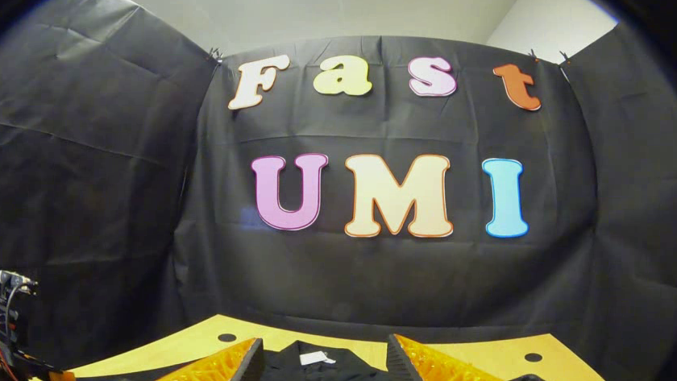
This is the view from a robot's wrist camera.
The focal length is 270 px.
Which is closer to where the photo was taken from, the spot at (446, 281) or the spot at (273, 221)? Tell me briefly. -> The spot at (446, 281) is nearer the lens.
Which is closer to where the photo was taken from, the spot at (184, 320) or the spot at (130, 75)? Tell me briefly. -> The spot at (130, 75) is nearer the lens.
What is the depth value of the spot at (325, 198)? A rough figure will do. Tell me briefly. -> Looks like 92cm.
